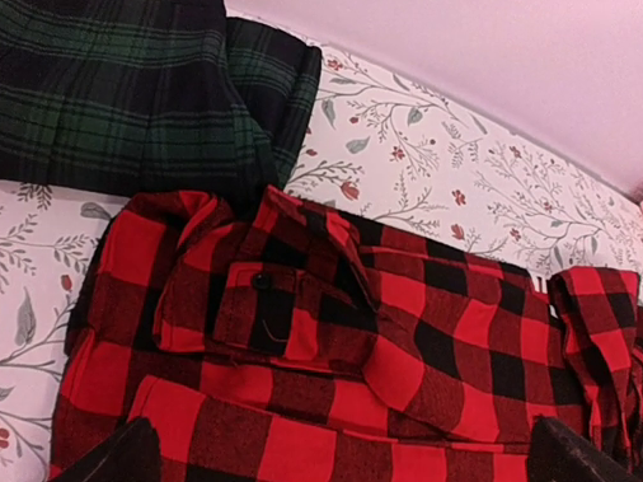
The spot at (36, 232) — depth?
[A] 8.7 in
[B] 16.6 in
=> [A]
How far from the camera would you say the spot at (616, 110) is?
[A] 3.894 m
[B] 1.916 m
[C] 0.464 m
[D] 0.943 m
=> [C]
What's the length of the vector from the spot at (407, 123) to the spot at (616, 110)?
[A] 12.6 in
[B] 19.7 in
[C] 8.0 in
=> [A]
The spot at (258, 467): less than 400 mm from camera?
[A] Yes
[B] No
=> [A]
